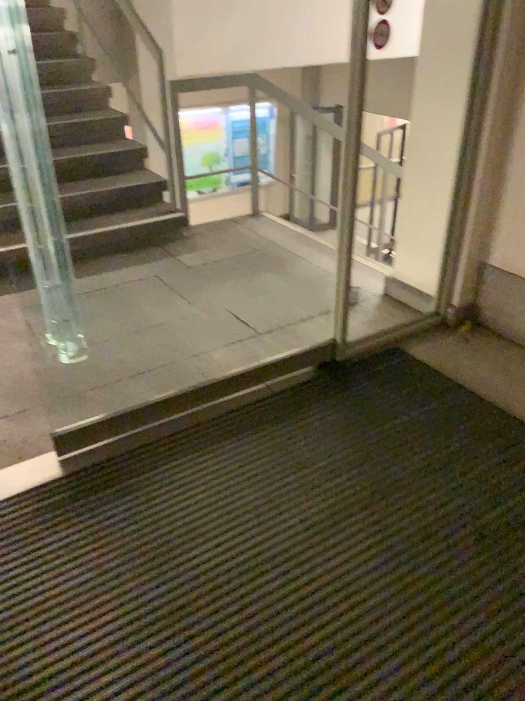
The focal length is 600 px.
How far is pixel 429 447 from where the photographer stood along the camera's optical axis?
217 centimetres

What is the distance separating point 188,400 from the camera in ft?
7.88

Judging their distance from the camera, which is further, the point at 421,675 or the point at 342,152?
the point at 342,152

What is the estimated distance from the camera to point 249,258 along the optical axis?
147 inches

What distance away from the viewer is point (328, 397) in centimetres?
245

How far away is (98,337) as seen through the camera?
289 cm

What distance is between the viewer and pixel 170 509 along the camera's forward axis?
1.93 metres

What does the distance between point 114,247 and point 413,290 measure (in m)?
1.95

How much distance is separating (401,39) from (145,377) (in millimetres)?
1872

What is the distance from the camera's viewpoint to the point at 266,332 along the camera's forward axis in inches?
115

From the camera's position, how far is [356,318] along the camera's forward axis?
2912 mm

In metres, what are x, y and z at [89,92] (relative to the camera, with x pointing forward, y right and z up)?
(4.32, -1.26, 1.87)

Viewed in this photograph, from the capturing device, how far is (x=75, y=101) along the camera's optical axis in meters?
4.21

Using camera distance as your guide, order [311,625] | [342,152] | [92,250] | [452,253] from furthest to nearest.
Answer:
1. [92,250]
2. [452,253]
3. [342,152]
4. [311,625]

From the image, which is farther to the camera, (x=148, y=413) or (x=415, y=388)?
(x=415, y=388)

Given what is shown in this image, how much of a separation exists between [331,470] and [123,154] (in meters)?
3.00

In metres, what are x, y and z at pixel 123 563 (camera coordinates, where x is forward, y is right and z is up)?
(1.75, -0.41, -0.62)

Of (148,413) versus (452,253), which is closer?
(148,413)

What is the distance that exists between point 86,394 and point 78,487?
0.57m

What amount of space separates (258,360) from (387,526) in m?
1.05

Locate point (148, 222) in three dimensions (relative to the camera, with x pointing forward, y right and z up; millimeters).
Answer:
(4007, -767, 861)

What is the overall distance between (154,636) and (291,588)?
0.39 m

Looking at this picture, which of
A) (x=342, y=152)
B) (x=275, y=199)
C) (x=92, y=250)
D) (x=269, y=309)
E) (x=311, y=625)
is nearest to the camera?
(x=311, y=625)
